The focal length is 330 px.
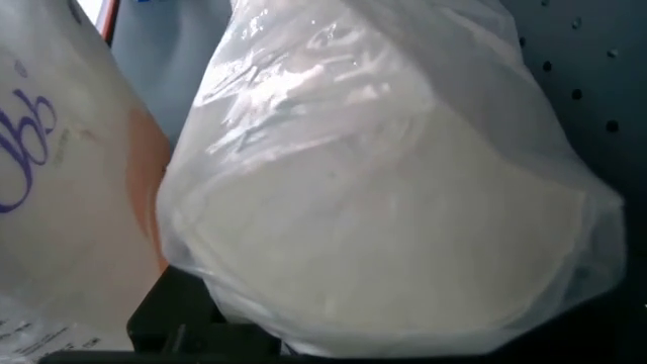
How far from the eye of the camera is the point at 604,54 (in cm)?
16.0

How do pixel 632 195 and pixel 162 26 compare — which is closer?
pixel 632 195

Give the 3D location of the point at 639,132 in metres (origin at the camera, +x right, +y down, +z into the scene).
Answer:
(0.143, -0.023, 0.148)

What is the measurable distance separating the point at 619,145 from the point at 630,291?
0.222 ft

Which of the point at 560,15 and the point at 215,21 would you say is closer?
the point at 560,15

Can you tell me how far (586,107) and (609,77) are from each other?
0.054 feet

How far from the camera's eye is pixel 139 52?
319 millimetres

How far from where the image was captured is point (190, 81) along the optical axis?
11.68 inches

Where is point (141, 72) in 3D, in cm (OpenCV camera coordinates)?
(-16.5, -10.2, 30.1)

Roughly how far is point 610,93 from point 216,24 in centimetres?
34.3

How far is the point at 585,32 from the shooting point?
0.546ft

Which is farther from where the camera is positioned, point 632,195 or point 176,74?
point 176,74

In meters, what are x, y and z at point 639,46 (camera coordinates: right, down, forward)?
(0.142, -0.061, 0.146)

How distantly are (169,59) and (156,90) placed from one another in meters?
0.047

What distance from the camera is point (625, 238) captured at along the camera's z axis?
151 mm

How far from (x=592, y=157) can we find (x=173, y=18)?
392mm

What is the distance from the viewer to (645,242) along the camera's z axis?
0.150 meters

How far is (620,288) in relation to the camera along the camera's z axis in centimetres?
14.9

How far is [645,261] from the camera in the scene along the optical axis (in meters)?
0.150

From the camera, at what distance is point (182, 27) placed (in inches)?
13.68

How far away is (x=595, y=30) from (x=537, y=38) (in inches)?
1.29
